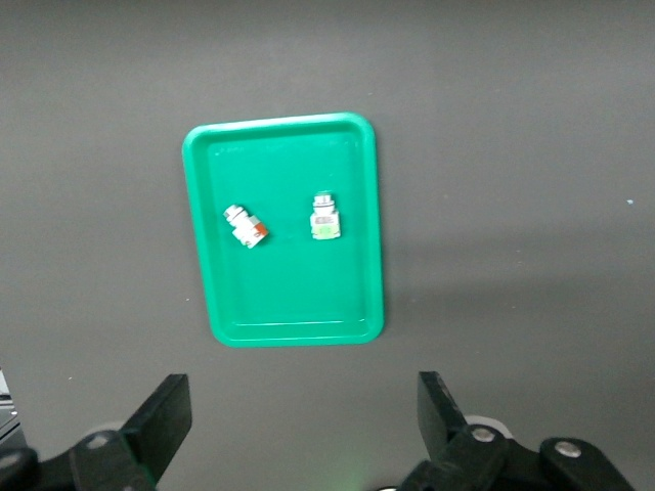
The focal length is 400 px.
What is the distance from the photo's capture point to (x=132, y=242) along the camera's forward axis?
617 mm

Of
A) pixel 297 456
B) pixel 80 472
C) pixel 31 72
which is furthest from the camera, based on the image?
pixel 297 456

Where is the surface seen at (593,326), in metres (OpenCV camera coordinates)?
(0.392, 0.115, 0.588)

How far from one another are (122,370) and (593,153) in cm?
80.1

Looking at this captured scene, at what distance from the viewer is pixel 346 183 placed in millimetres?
566

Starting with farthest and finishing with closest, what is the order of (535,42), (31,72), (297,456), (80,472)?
1. (297,456)
2. (31,72)
3. (535,42)
4. (80,472)

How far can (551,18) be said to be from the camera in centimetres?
49.3

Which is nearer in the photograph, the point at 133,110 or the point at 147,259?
the point at 133,110

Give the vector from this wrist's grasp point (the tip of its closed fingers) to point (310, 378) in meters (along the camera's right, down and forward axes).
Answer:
(-0.022, 0.150, 0.486)

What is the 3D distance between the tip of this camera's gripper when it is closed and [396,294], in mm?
451

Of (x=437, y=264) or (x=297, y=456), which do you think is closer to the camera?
(x=437, y=264)

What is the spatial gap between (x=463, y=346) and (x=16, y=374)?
77.0 centimetres

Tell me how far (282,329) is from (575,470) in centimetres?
55.5

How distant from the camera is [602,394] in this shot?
0.61 meters

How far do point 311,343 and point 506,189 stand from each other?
361 mm

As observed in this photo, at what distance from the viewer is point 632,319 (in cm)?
58.0

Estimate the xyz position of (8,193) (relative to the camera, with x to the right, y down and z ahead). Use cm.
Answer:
(-50.2, -8.7, 61.3)

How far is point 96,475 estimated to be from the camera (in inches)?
3.48

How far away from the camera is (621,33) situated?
49.1cm

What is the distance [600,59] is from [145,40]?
23.62 inches

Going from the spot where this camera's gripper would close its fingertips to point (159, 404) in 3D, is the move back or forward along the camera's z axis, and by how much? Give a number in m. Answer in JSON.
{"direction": "back", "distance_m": 0.039}

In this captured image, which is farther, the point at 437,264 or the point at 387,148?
the point at 437,264

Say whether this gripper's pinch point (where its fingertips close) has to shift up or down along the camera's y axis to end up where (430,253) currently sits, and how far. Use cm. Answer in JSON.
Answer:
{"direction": "up", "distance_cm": 5.7}

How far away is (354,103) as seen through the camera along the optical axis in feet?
1.77

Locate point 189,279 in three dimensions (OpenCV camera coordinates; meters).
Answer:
(-0.222, 0.047, 0.624)

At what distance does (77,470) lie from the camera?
0.10m

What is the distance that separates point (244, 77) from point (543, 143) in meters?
0.42
